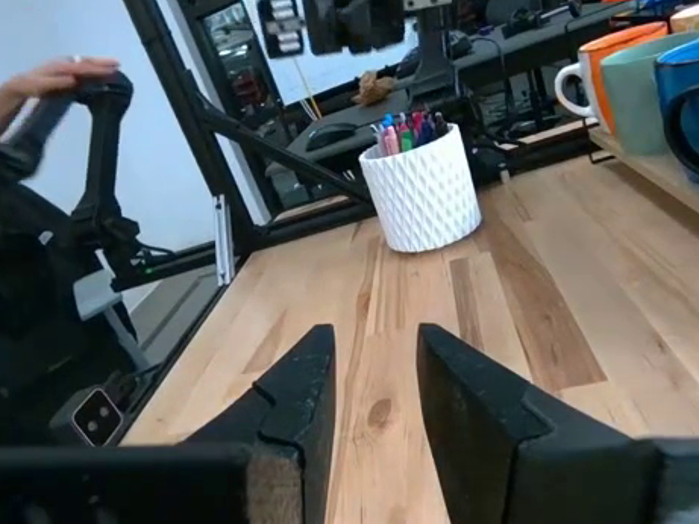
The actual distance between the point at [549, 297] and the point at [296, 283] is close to 320 mm.
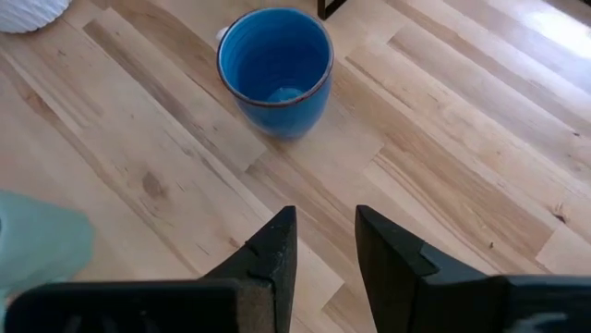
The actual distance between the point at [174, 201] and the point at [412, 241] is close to 274 mm.
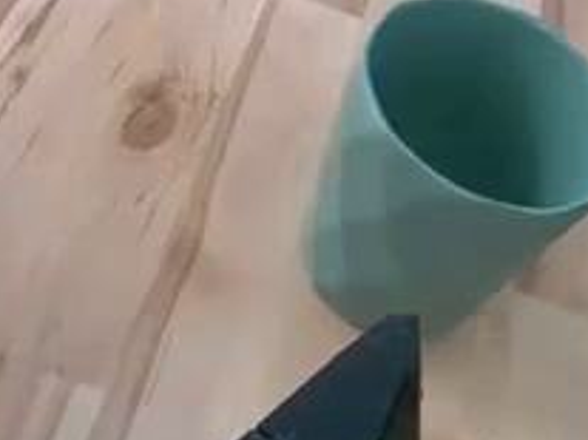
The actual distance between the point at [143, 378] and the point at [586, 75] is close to 176 mm.
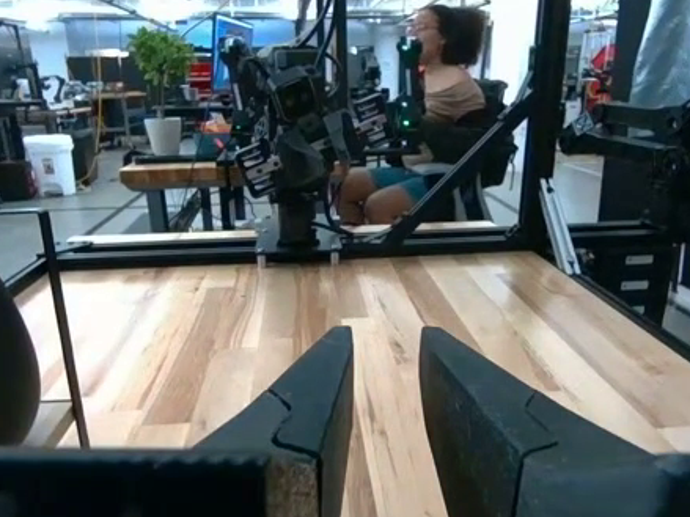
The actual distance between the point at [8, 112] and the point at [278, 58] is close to 5140 mm.
